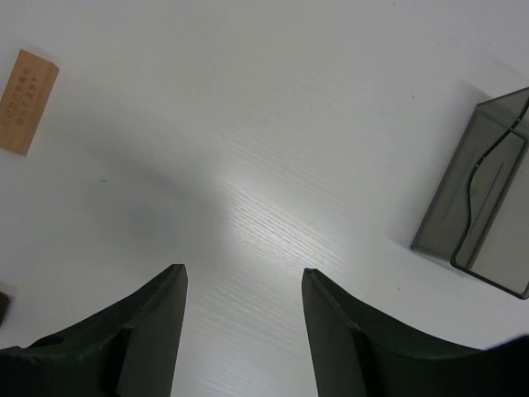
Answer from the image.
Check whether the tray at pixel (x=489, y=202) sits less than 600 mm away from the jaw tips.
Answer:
Yes
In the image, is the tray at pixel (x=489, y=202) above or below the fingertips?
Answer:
Above
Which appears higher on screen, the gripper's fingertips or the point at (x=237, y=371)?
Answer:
The gripper's fingertips
